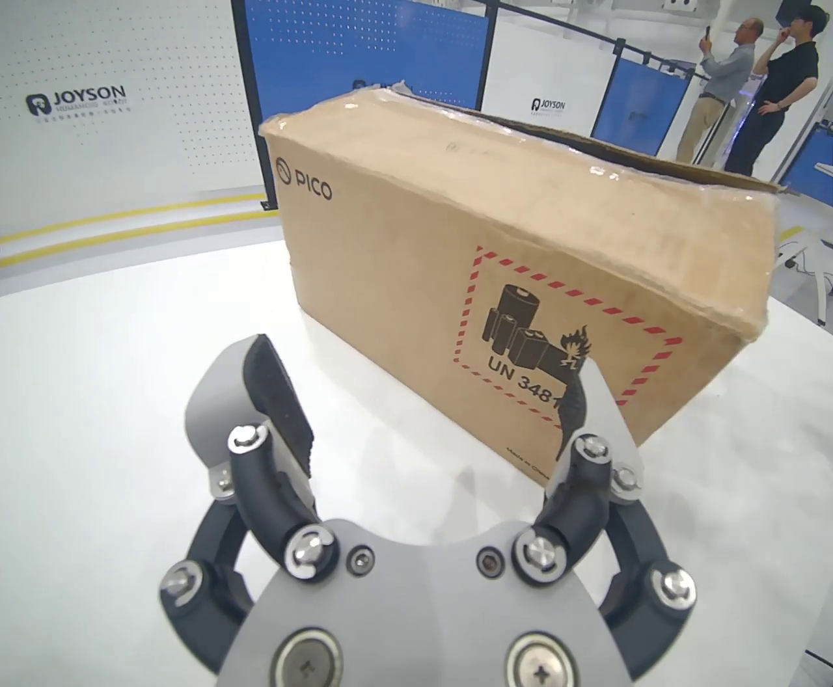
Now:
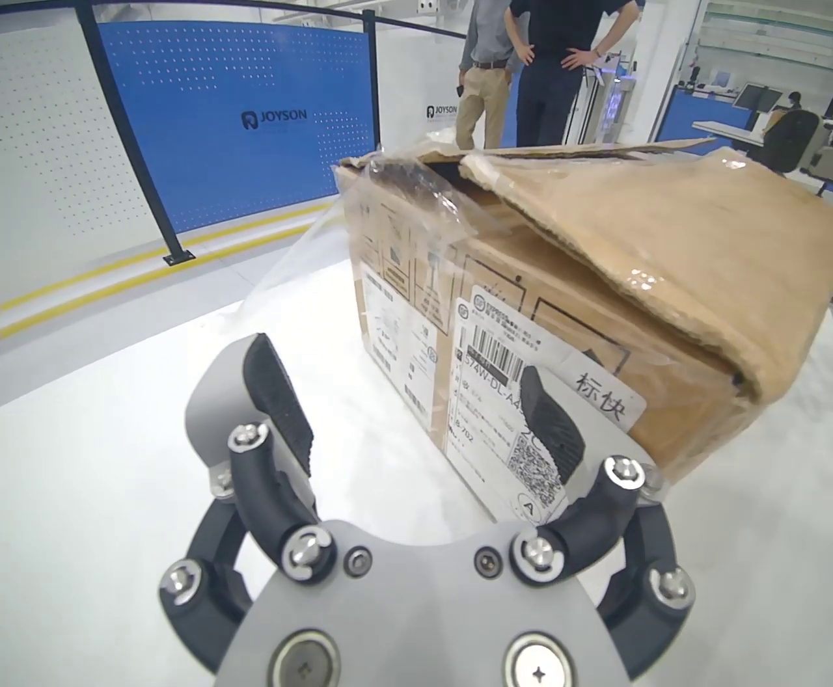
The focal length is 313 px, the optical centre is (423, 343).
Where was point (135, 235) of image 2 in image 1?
[241, 177]
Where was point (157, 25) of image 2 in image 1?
out of view
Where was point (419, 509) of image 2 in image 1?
[379, 414]
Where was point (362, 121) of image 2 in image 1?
[464, 103]
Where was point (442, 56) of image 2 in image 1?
[566, 52]
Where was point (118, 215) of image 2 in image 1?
[230, 156]
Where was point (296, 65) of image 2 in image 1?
[413, 40]
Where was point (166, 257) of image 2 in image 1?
[263, 202]
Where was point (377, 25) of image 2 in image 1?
[500, 10]
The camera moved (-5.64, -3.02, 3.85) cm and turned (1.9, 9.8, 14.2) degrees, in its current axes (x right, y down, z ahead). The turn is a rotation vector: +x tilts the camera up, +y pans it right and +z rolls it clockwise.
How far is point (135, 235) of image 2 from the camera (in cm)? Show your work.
Match in image 1: (241, 177)
Lens distortion: too large to triangulate
Depth by eye: about 150.0 cm
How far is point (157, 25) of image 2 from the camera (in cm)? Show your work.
Match in image 1: out of view, so can't triangulate
Depth by eye: about 117.8 cm
